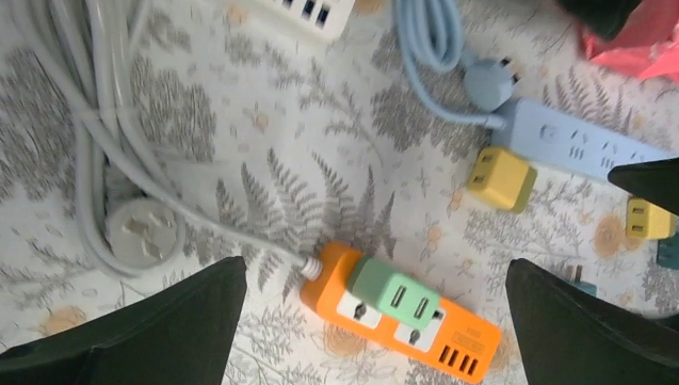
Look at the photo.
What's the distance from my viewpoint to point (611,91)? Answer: About 42.4cm.
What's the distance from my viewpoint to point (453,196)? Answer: About 36.0cm.
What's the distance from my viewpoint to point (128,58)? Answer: About 25.4cm.
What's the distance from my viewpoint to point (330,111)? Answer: About 31.7cm.
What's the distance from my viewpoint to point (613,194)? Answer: About 43.5cm.
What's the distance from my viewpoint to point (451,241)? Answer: About 36.2cm.
